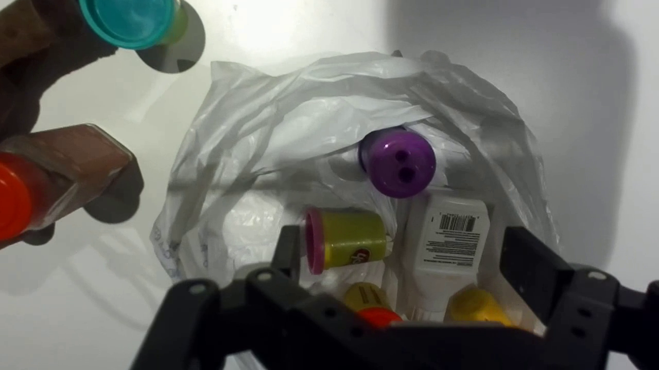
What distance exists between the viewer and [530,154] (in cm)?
23.8

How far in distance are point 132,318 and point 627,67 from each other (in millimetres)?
458

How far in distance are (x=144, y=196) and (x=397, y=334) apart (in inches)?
10.53

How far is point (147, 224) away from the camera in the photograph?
1.001 ft

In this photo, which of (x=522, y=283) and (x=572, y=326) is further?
(x=522, y=283)

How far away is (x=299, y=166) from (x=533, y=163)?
6.28 inches

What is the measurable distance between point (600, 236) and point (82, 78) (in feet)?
1.46

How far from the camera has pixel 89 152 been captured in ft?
0.80

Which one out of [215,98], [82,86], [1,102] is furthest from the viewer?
[82,86]

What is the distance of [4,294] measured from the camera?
1.030ft

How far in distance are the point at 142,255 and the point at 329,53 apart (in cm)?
22.1

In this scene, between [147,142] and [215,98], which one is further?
[147,142]

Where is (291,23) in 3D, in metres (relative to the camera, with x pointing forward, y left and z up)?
(0.273, 0.029, 0.119)

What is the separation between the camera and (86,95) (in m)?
0.28

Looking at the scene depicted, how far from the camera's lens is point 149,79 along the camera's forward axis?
0.906 ft

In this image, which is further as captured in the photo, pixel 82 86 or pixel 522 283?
pixel 82 86

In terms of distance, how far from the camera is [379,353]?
0.250 ft

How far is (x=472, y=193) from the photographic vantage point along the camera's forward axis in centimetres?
29.1

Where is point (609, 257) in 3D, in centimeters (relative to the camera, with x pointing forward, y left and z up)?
(34.7, -25.5, -6.4)

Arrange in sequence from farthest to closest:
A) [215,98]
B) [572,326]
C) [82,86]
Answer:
[82,86] → [215,98] → [572,326]

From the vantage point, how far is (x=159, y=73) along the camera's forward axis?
276mm

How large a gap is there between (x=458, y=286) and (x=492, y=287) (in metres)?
0.04

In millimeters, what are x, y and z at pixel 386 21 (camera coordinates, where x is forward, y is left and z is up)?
(277, -41, 122)
